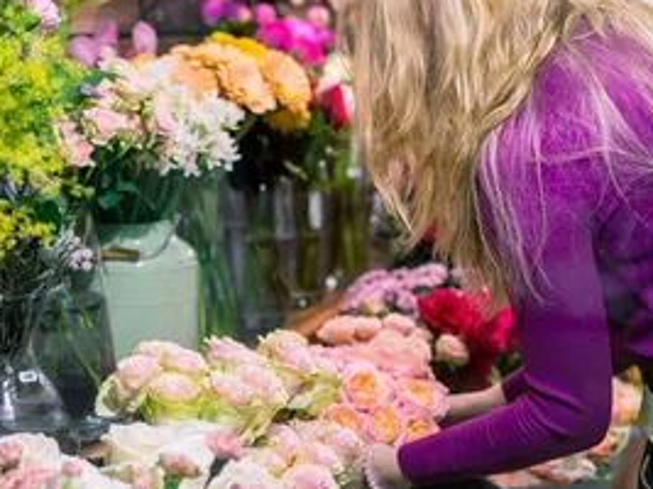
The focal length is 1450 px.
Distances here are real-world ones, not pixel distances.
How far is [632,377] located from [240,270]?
2.25 ft

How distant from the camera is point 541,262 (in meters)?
1.36

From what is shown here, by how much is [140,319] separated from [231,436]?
1.76ft

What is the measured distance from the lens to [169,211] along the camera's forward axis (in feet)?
5.63

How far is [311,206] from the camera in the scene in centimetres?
238

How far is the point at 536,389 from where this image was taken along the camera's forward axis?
4.62 feet

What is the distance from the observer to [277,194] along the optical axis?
7.50ft

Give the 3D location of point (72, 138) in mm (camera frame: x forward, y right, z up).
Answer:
(1404, -248, 104)

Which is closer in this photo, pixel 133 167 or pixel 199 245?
pixel 133 167

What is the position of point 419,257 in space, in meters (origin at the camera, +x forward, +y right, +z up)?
(2.57, 0.16, -0.02)

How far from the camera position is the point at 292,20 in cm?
231

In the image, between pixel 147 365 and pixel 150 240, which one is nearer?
pixel 147 365

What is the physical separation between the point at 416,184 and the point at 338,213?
94cm

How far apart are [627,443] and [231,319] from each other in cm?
70

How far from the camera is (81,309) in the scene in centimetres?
152

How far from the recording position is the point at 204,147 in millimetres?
1658

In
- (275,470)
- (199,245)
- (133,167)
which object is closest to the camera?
(275,470)

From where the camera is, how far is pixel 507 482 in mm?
2056

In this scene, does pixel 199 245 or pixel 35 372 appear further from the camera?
pixel 199 245

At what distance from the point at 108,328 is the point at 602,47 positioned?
595mm

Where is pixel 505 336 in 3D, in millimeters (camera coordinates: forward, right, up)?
(2085, 253, -131)

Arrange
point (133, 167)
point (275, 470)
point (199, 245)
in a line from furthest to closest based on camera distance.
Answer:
point (199, 245)
point (133, 167)
point (275, 470)

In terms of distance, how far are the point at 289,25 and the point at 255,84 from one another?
38 cm
